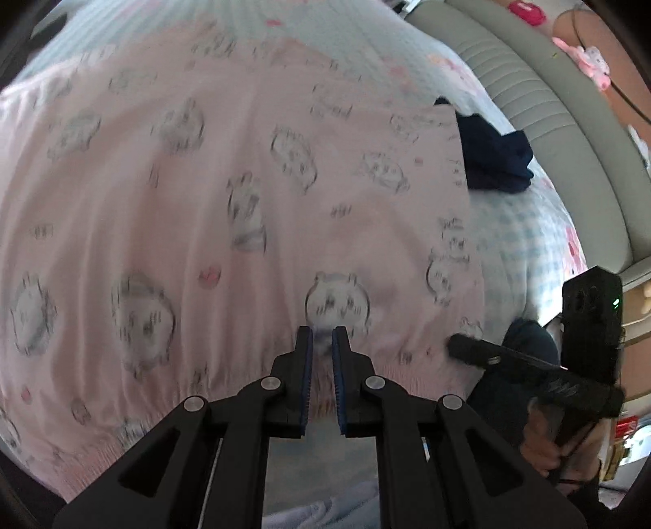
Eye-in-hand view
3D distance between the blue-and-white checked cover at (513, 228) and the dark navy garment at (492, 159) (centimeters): 11.0
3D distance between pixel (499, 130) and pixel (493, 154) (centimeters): 22.8
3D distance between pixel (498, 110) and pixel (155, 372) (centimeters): 84.0
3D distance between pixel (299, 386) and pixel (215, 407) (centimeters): 2.7
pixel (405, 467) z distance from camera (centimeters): 4.2
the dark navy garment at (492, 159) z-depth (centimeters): 29.1
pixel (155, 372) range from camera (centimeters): 8.4
